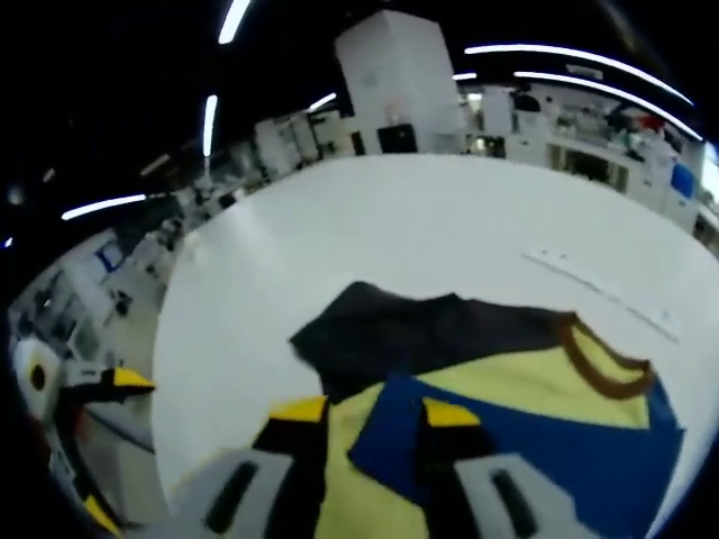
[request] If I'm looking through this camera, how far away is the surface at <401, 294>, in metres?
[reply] 0.280
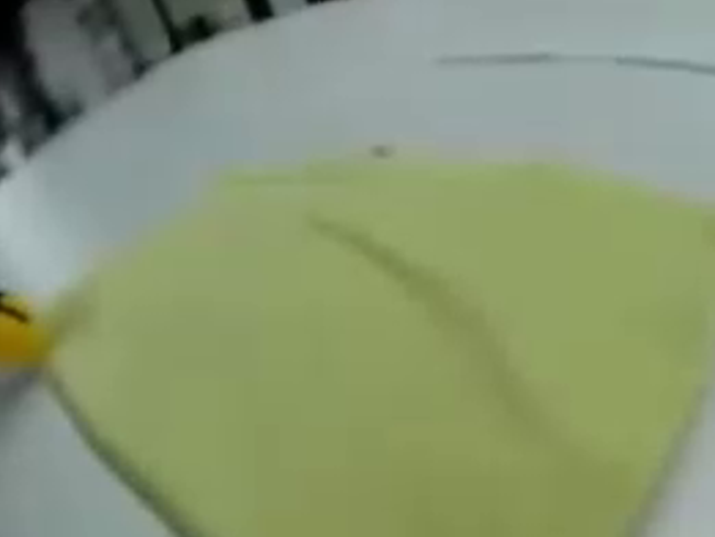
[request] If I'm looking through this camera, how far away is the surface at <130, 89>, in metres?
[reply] 1.617
